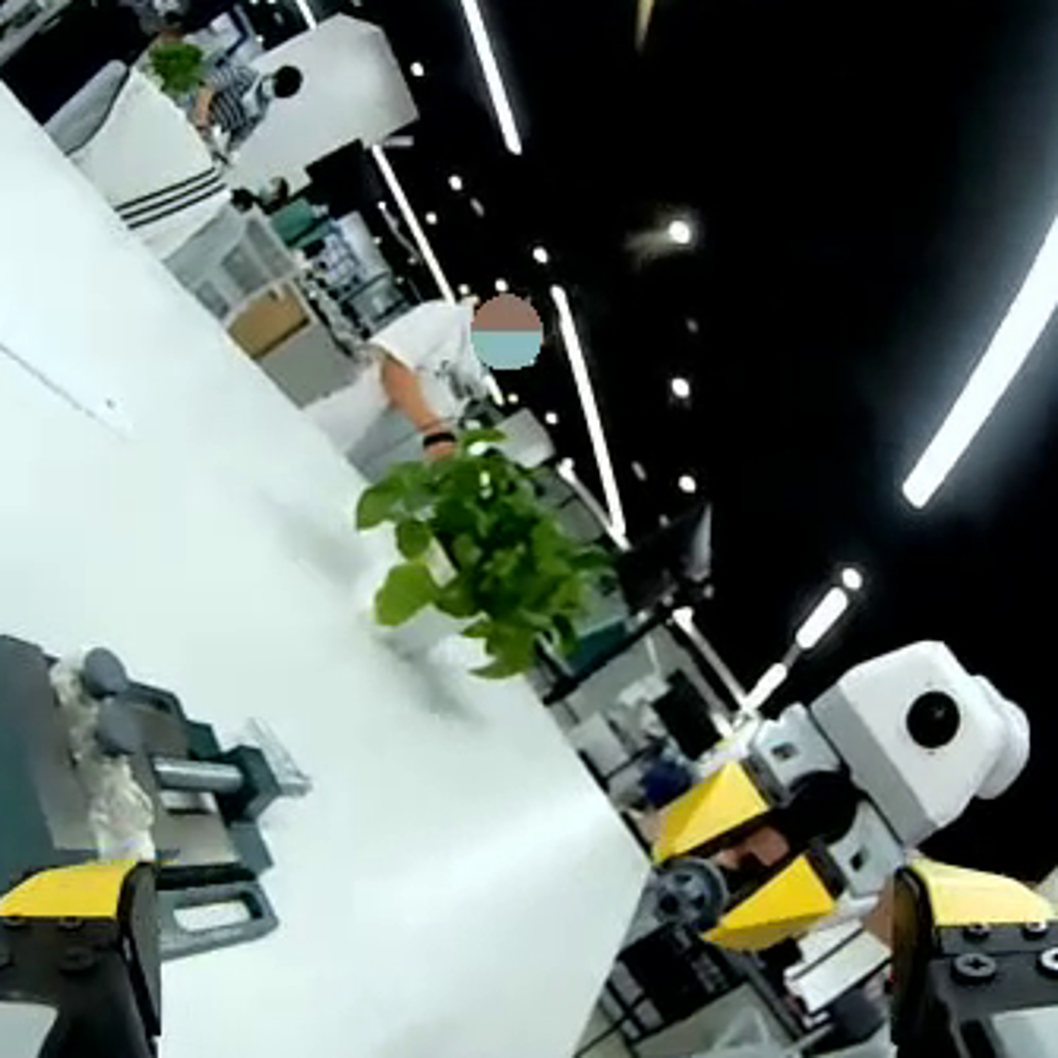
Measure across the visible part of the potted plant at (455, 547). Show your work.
Real size ≈ 28.8 cm
Edges: (386, 472), (542, 641)
Apparent size = sqrt((542 - 386)^2 + (641 - 472)^2) = 230 px
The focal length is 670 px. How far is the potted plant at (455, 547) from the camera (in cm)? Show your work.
Distance = focal length * real size / apparent size = 670 * 28.8 / 230 = 83.9 cm
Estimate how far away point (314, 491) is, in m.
1.015
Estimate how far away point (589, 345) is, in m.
5.441
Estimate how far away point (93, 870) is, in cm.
9.0
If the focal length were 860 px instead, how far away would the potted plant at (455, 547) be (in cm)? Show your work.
Distance = focal length * real size / apparent size = 860 * 28.8 / 230 = 107.7 cm
